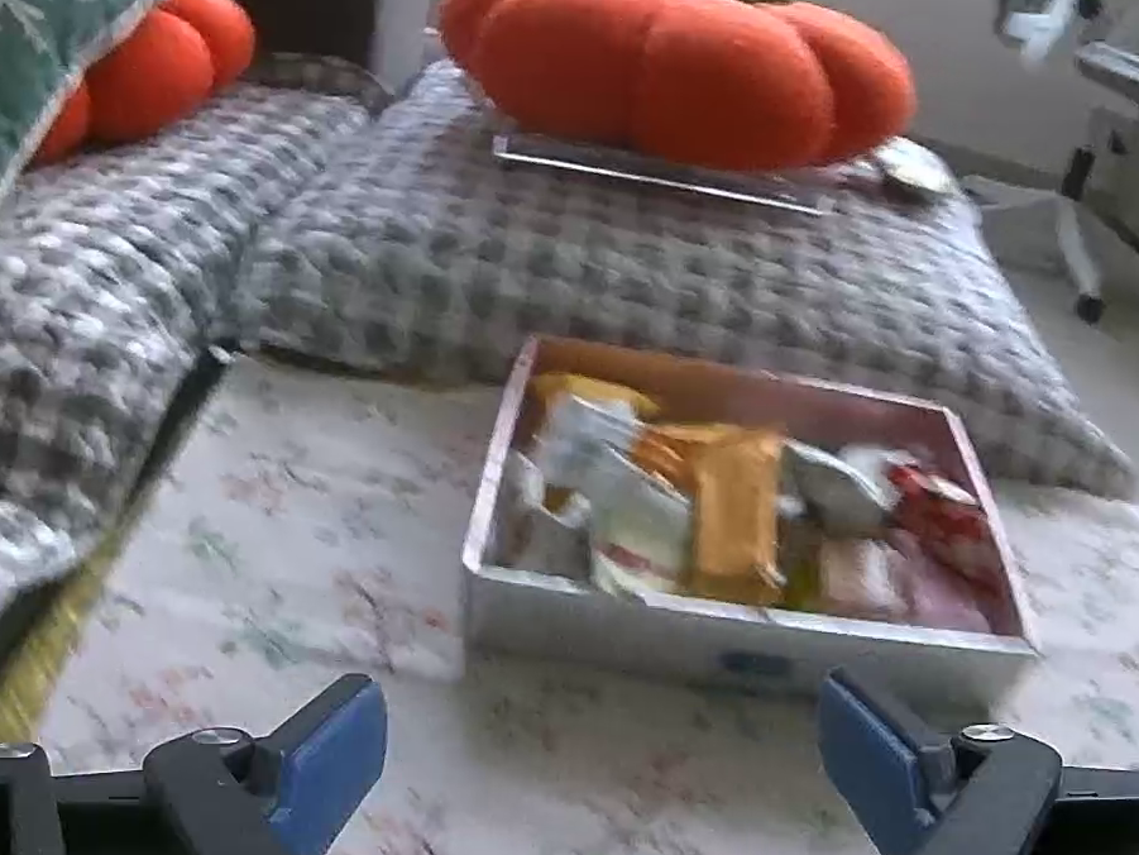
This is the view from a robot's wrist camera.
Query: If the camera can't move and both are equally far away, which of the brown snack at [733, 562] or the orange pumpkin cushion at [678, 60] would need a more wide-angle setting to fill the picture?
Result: the orange pumpkin cushion
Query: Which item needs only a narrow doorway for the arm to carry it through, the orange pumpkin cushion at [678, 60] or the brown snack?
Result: the brown snack
